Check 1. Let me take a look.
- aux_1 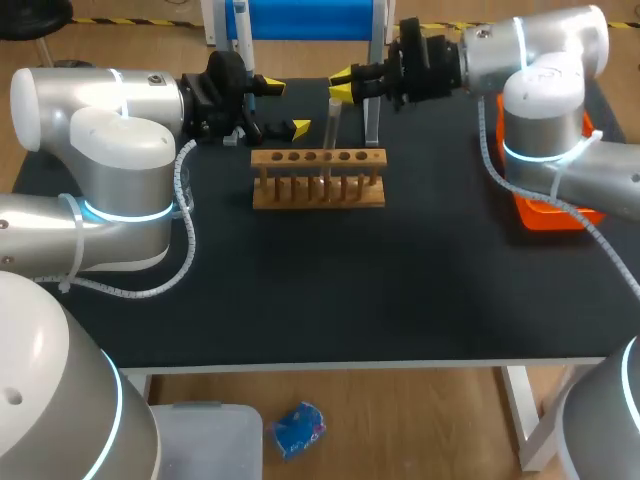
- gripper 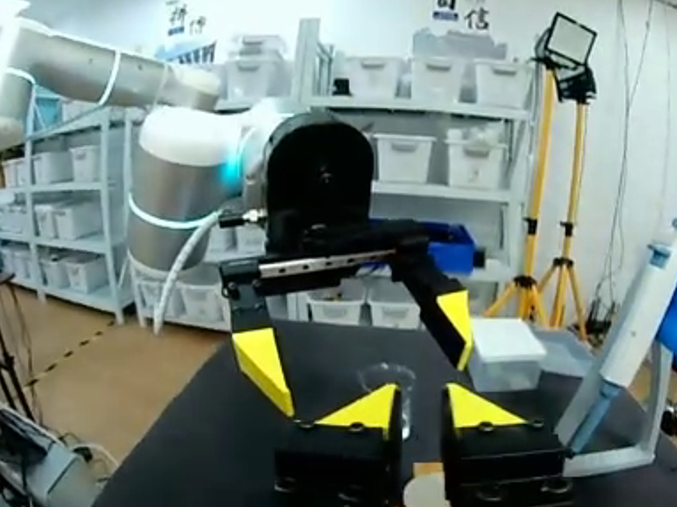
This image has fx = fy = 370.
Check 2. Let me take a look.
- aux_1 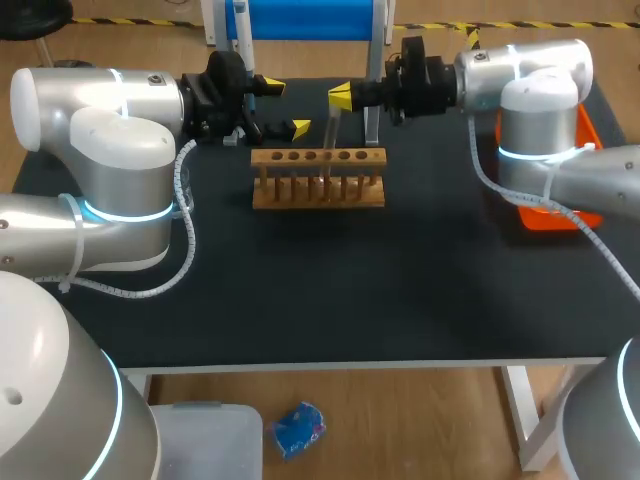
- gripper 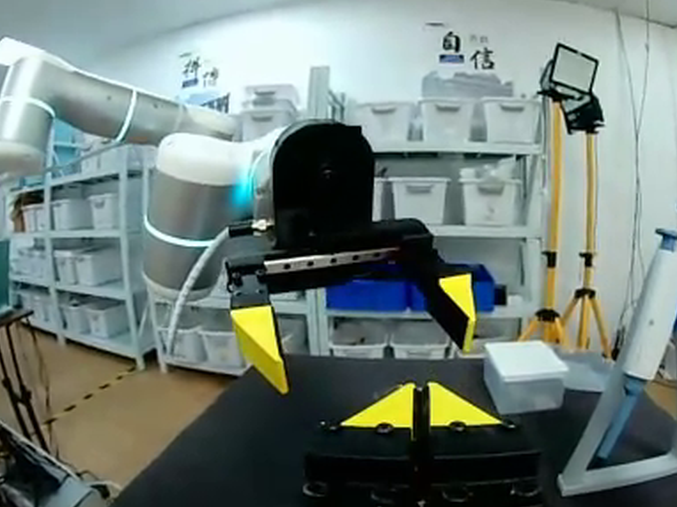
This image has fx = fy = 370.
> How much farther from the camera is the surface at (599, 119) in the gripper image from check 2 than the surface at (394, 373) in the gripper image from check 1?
3.5 ft
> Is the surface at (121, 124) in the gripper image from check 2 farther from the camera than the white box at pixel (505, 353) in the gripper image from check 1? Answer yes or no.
yes
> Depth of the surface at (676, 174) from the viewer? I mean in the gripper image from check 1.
approx. 6.1 ft
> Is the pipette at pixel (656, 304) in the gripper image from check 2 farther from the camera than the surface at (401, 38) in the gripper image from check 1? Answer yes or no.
no
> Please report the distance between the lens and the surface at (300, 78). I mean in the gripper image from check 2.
approx. 7.9 ft
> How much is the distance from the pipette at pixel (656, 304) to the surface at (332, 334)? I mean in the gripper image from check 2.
approx. 6.4 ft
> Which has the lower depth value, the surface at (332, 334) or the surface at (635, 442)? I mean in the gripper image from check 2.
the surface at (635, 442)
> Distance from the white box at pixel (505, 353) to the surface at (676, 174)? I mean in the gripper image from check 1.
approx. 8.8 ft
